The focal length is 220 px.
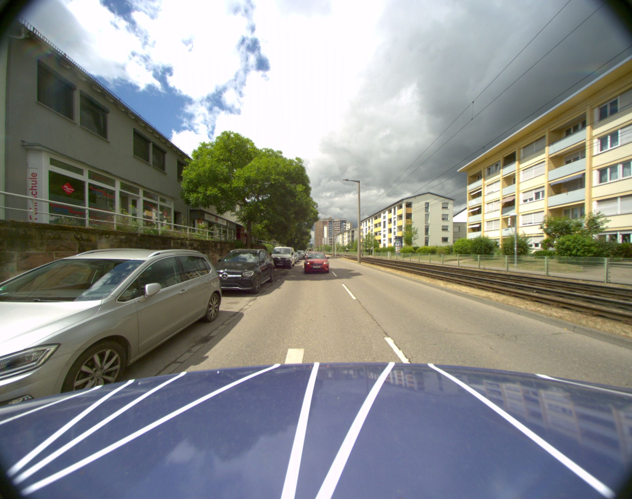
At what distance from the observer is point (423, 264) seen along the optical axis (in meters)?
23.6

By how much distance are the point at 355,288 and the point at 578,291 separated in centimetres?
821

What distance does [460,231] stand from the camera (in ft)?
177

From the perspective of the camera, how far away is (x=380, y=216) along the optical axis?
7214 cm

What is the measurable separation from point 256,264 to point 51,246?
626cm

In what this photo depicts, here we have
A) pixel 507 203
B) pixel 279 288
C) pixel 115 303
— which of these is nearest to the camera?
pixel 115 303

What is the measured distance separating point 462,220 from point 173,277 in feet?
225

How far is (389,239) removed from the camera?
6275 cm

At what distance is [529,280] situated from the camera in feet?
38.4

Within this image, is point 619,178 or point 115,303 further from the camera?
point 619,178

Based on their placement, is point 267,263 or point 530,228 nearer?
point 267,263

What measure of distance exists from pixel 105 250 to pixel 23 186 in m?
4.70

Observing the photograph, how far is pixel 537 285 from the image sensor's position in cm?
982

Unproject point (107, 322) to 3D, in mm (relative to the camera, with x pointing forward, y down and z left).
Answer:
(2461, 777, 2331)

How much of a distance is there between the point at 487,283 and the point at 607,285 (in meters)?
4.62

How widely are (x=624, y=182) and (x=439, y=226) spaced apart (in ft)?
119

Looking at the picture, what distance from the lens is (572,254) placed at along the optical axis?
51.6 feet

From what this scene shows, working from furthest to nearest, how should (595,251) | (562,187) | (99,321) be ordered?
(562,187), (595,251), (99,321)

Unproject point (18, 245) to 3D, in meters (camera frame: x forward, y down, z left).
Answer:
(3.59, -0.10, 4.83)

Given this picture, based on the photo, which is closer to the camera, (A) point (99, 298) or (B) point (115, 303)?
(B) point (115, 303)

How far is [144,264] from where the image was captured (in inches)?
135

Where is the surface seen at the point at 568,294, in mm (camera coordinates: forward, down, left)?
(8486, 1636, -9614)

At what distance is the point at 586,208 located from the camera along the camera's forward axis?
19134 millimetres
